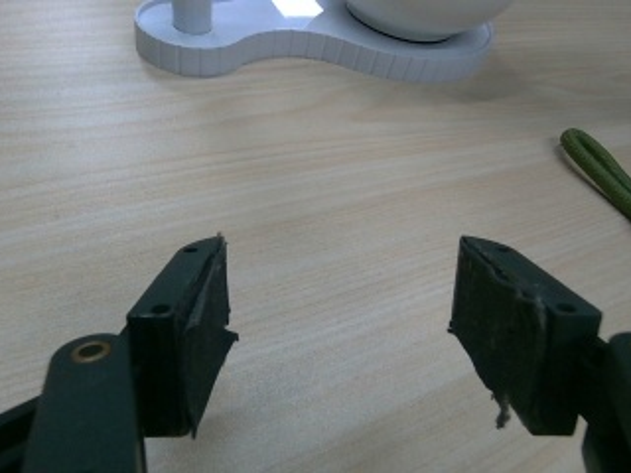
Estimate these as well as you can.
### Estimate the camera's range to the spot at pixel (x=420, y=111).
The distance from the camera to the spot at pixel (x=420, y=111) is 240 millimeters.

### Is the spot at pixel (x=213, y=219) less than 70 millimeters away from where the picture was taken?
no

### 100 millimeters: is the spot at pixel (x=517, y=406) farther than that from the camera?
no

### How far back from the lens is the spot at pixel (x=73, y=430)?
From the lens, the spot at pixel (x=73, y=430) is about 49 millimeters away.

